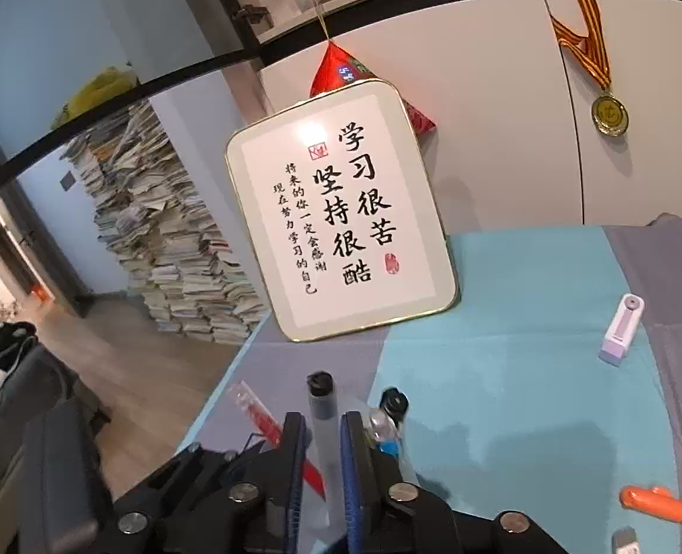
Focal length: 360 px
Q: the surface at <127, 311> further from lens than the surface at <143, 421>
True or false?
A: true
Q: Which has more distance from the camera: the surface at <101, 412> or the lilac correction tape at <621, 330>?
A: the surface at <101, 412>
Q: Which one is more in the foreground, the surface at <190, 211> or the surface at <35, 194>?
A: the surface at <190, 211>
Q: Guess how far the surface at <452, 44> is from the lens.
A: 17.8 in
